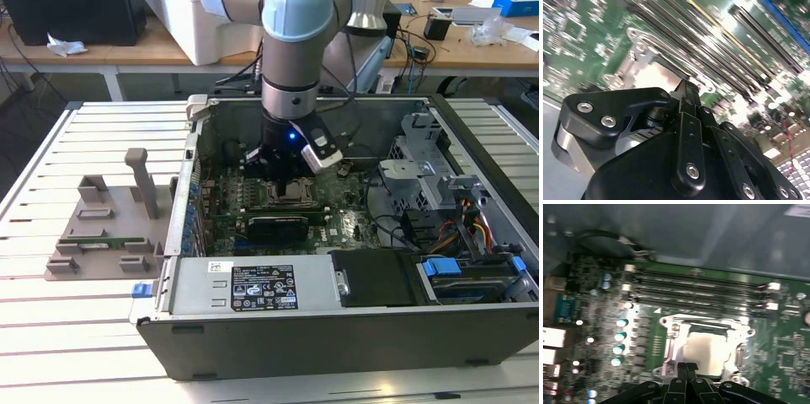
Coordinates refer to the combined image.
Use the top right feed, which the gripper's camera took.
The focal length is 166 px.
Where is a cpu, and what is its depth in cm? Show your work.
Location: (656, 76)
Endpoints: (638, 74), (681, 79)
Size in the image = √((681 - 638)² + (79 - 74)²) = 43 px
Real size ≈ 4.3 cm
Depth = focal length × real size / size in the image = 166 × 4.3 / 43 = 16.6 cm
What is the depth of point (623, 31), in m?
0.149
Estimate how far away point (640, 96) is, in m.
0.101
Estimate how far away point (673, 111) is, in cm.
11.6
